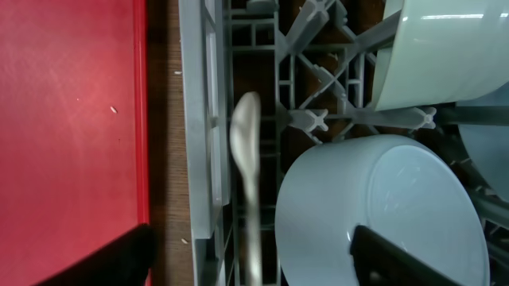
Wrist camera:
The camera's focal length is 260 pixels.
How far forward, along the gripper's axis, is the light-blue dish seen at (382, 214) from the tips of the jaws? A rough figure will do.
About 2cm.
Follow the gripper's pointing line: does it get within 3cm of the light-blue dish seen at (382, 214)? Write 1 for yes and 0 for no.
0
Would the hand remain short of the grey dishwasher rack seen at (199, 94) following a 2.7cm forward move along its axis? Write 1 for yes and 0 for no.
1
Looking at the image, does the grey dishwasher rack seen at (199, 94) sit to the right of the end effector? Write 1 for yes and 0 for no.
0
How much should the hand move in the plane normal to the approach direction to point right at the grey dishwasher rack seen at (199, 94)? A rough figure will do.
Left: 2cm; up: 4cm.
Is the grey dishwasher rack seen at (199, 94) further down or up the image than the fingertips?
Up.
